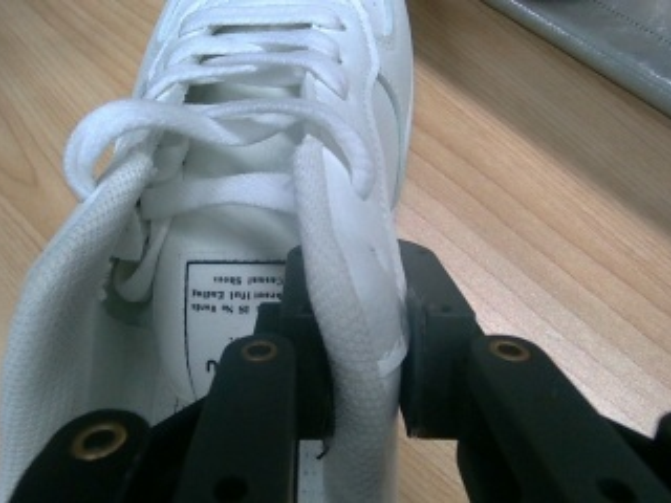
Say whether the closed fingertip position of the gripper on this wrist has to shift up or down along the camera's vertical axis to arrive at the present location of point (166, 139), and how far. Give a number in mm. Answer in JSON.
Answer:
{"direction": "up", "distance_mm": 33}

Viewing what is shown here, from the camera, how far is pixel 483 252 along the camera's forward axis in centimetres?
17.5

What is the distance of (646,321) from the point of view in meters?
0.165

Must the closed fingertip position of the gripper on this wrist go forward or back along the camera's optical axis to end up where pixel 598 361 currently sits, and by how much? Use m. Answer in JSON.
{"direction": "forward", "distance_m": 0.049}

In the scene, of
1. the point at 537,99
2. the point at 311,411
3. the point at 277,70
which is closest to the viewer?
the point at 311,411

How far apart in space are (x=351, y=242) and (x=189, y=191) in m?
0.041

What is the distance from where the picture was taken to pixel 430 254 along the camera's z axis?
10.4cm

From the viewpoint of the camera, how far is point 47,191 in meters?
0.192

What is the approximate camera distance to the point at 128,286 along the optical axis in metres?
0.101

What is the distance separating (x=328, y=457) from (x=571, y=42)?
19.7cm

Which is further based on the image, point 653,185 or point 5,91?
point 5,91

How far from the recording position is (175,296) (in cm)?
10.3

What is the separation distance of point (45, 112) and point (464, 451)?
22.5 cm

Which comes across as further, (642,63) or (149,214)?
(642,63)

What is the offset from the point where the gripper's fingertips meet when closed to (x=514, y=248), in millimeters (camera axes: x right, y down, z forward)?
(63, -10, 62)

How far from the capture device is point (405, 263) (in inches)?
3.84

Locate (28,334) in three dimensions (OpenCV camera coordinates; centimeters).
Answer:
(-5.1, 1.4, 7.3)

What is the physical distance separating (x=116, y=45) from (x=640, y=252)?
24.4 centimetres

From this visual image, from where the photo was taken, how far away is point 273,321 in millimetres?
84

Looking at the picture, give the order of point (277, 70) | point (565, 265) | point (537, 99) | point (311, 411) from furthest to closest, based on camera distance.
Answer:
point (537, 99), point (565, 265), point (277, 70), point (311, 411)

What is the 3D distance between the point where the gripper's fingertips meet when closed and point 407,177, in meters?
0.087

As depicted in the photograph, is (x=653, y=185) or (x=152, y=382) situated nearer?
(x=152, y=382)

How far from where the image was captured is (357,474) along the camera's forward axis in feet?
0.266

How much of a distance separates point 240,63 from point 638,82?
6.75 inches

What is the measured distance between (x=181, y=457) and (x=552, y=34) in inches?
8.49

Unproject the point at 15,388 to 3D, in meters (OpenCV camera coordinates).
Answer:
(-0.054, 0.023, 0.074)

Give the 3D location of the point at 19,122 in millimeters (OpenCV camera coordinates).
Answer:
(-146, -60, 203)
